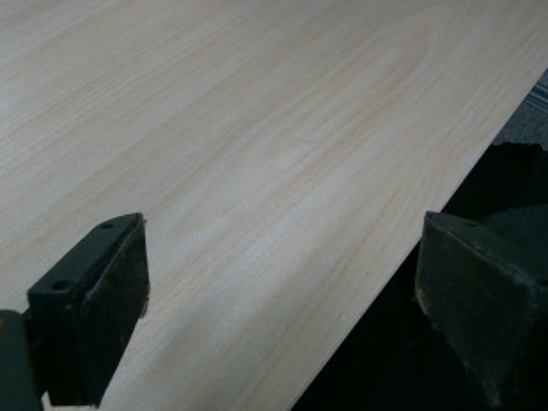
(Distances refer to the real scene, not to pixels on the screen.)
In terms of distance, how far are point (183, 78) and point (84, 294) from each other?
13.5cm

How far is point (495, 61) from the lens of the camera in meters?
0.202

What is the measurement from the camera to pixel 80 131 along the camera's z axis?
15.6 cm

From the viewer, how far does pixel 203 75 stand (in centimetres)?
17.9

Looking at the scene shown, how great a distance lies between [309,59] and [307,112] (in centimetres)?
3.5

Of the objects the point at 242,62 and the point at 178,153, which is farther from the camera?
the point at 242,62

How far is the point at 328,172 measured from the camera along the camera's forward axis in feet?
0.518

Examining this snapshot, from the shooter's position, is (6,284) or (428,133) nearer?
(6,284)

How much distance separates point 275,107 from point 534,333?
0.132 meters

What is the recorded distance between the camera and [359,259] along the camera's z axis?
0.141 metres

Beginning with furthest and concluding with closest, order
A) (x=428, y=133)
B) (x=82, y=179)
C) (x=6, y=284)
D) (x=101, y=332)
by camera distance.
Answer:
(x=428, y=133)
(x=82, y=179)
(x=6, y=284)
(x=101, y=332)

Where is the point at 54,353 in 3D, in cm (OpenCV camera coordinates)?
(-3.7, 2.5, 6.1)

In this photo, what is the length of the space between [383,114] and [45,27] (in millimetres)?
171

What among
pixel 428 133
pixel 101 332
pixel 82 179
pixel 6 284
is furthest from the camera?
pixel 428 133

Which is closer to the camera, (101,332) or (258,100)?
(101,332)

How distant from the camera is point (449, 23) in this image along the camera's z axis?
214 mm

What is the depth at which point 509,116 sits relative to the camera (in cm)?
18.4

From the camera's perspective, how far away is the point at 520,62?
0.203m

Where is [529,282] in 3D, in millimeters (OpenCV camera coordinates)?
(43, 13, 67)

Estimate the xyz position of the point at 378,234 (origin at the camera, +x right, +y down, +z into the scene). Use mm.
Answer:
(39, 11, 146)

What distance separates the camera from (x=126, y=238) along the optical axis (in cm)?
8.2

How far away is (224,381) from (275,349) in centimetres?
1.9

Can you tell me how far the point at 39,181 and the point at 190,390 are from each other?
0.317ft
